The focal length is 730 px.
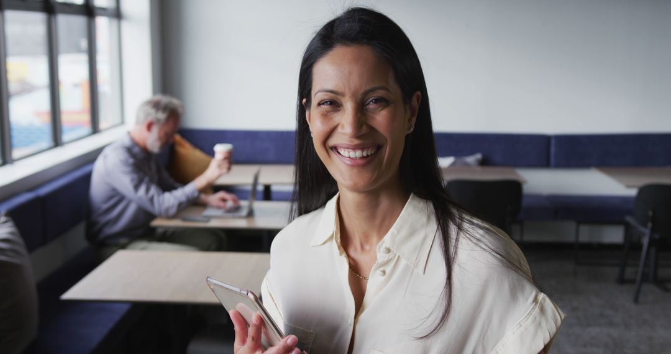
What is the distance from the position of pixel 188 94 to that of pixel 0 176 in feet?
8.20

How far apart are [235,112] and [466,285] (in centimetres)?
514

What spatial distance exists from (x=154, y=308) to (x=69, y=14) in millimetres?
2123

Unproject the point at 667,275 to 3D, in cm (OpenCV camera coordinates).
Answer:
(241, 72, 530)

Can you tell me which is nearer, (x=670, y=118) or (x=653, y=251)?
(x=653, y=251)

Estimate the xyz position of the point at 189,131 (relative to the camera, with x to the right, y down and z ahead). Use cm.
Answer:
(-124, -38, 618)

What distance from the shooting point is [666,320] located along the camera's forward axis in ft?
14.6

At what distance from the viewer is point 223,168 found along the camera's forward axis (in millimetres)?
3865

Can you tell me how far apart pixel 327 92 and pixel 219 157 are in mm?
2629

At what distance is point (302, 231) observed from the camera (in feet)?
4.79

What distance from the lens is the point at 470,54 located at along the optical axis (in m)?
5.99

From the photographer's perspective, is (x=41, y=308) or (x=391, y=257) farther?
(x=41, y=308)

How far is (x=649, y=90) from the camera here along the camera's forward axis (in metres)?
5.94

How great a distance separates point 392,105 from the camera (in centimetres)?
124

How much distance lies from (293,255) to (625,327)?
3.50 meters

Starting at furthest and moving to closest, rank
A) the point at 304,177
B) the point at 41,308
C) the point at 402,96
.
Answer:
the point at 41,308
the point at 304,177
the point at 402,96

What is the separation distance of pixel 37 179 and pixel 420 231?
128 inches

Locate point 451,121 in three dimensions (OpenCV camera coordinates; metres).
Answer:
(0.97, -0.47, 6.12)

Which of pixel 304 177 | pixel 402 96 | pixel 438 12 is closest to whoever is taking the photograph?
pixel 402 96

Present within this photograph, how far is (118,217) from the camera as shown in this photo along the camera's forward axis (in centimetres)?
407

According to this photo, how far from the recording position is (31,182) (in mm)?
3971

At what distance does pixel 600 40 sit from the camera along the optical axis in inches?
232

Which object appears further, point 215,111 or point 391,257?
point 215,111
